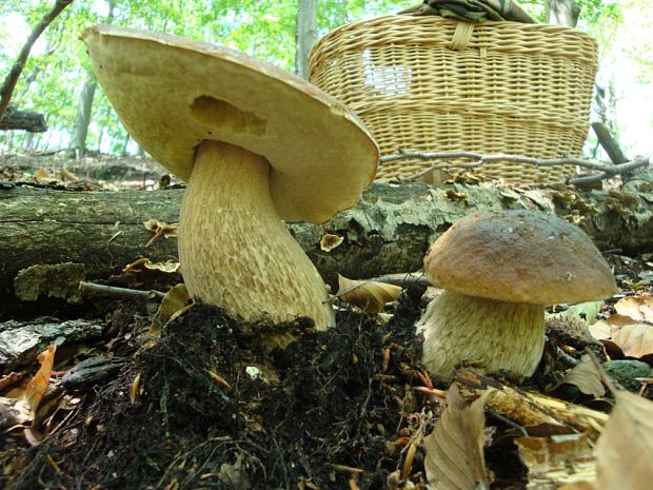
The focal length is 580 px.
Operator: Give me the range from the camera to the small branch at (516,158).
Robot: 56.6 cm.
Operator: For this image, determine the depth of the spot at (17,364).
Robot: 35.7 cm.
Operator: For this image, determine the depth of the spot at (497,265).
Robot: 31.8 cm.
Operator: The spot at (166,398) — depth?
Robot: 30.1 cm.
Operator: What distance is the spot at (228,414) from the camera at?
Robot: 29.9 cm.
